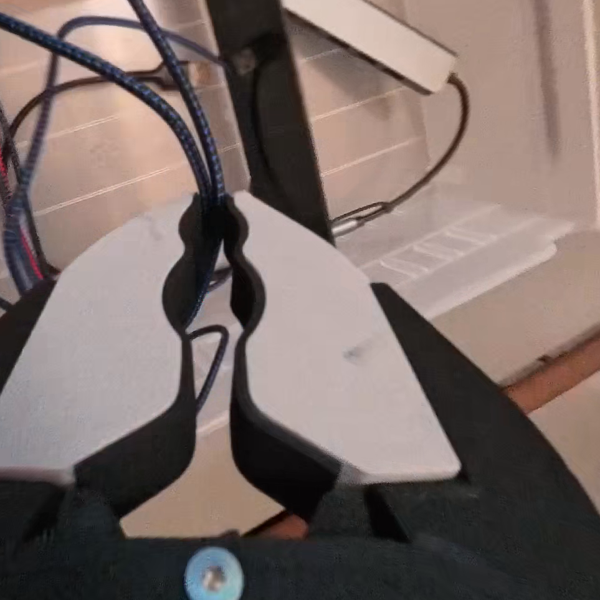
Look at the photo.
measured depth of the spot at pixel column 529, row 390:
0.46 m
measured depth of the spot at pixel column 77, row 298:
0.09 m
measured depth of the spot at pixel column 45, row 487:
0.06 m
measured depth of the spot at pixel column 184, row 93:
0.12 m
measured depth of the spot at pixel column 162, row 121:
0.25 m
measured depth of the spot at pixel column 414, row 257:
0.28 m
